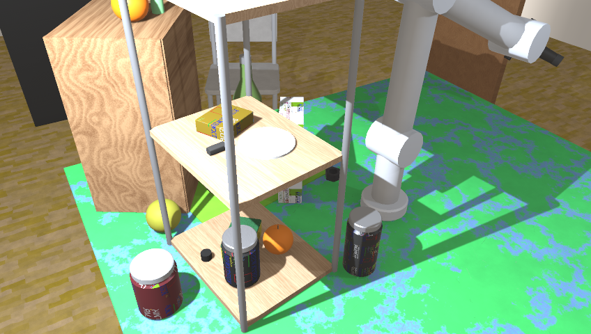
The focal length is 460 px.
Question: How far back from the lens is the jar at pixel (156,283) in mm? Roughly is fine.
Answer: 820

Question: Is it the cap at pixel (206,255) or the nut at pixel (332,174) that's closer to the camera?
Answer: cap

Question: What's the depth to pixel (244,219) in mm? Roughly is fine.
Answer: 1027

